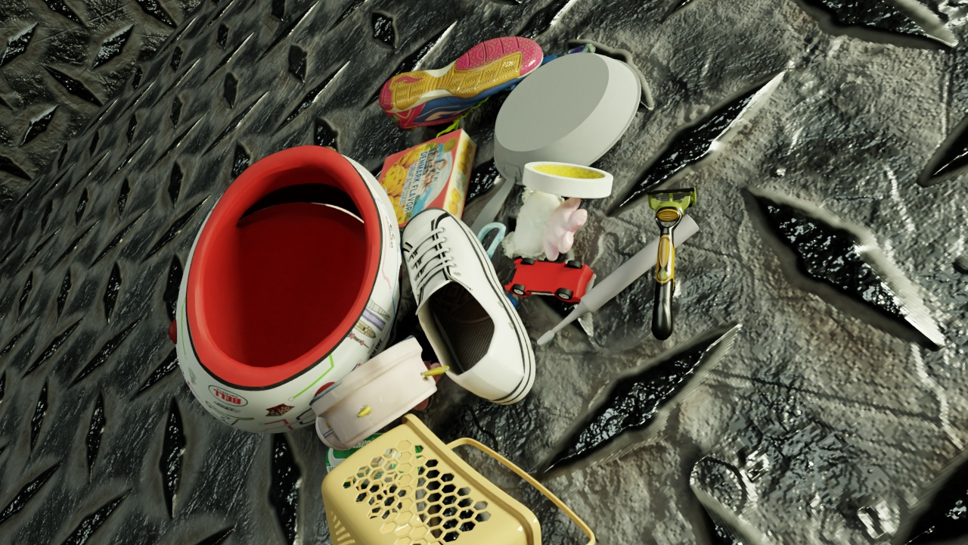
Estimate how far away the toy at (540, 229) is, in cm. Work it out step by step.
Opposite edges: (504, 254), (580, 199)
Physical size ≈ 10.0 cm
Apparent size = √((580 − 504)² + (254 − 199)²) = 94 px
Focal length ≈ 690 px
Distance from the camera = focal length × physical size ÷ apparent size = 690 × 10.0 ÷ 94 = 73.4 cm
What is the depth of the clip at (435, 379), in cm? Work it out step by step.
Opposite edges: (435, 362), (422, 410)
Physical size ≈ 5.4 cm
Apparent size = √((435 − 422)² + (410 − 362)²) = 50 px
Distance from the camera = focal length × physical size ÷ apparent size = 690 × 5.4 ÷ 50 = 74.5 cm
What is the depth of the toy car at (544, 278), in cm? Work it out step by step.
Opposite edges: (512, 276), (589, 286)
Physical size ≈ 7.9 cm
Apparent size = √((589 − 512)² + (286 − 276)²) = 78 px
Distance from the camera = focal length × physical size ÷ apparent size = 690 × 7.9 ÷ 78 = 69.9 cm
